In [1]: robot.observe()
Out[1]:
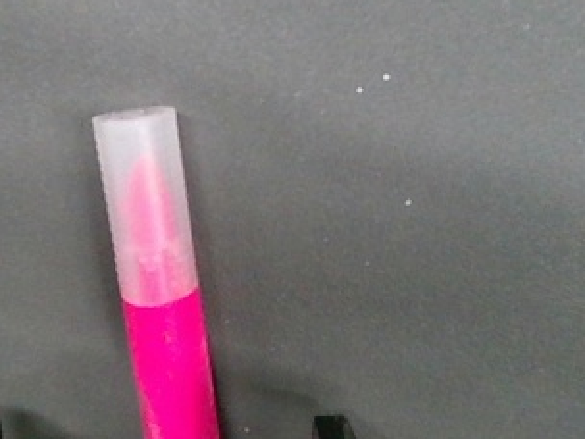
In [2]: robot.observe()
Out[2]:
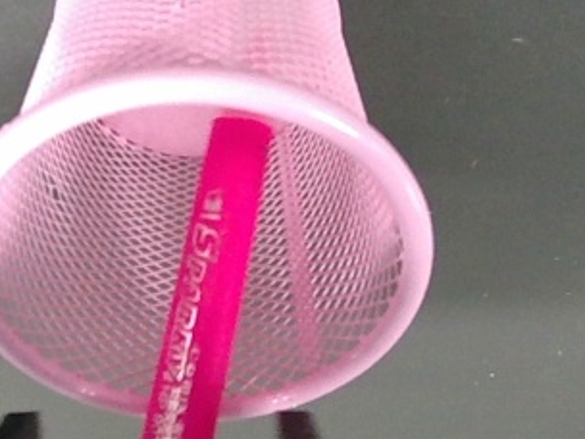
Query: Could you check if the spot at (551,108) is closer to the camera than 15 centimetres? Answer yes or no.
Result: No.
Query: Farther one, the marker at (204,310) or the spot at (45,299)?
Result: The spot at (45,299).
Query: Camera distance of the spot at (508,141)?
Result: 24.8 centimetres.
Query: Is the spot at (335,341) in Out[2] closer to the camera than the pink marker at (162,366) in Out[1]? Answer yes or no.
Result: No.
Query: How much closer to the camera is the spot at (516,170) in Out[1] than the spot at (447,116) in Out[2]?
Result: 9.4 centimetres.
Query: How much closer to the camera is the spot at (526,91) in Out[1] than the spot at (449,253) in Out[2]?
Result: 13.7 centimetres.
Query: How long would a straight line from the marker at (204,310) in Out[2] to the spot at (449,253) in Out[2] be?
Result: 15.6 centimetres.
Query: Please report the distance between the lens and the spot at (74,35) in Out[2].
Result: 14.3 centimetres.
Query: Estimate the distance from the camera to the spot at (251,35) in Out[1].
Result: 13.6 centimetres.
